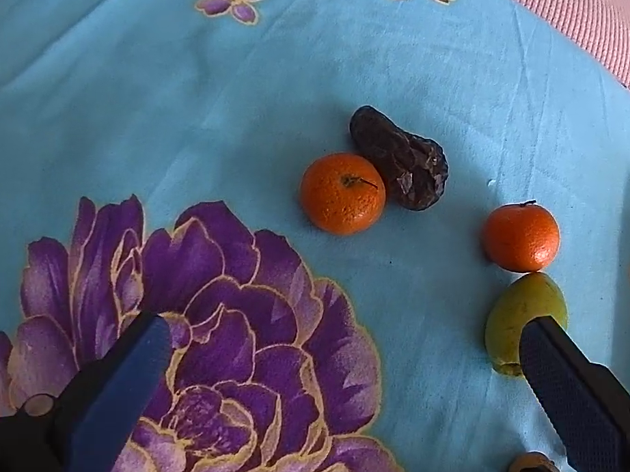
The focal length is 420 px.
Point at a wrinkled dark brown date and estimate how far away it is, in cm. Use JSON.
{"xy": [412, 166], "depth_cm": 18.2}
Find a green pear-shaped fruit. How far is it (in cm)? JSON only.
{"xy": [533, 296], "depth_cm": 16.9}
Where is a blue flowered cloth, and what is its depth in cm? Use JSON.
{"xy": [89, 141], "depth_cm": 16.6}
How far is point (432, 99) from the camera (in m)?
0.240
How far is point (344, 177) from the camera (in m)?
0.175
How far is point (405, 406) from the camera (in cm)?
15.7
